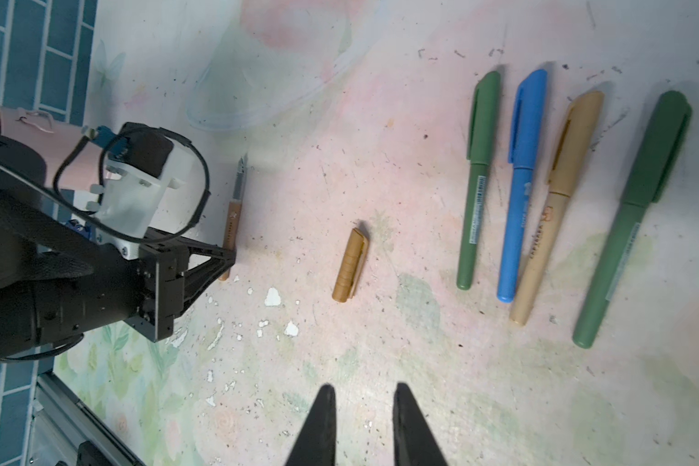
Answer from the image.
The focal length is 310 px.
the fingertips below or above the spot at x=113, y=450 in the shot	above
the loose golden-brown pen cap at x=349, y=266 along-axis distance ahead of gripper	14.9 cm
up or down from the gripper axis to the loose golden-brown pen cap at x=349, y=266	down
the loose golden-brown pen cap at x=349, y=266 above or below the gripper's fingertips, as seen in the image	above
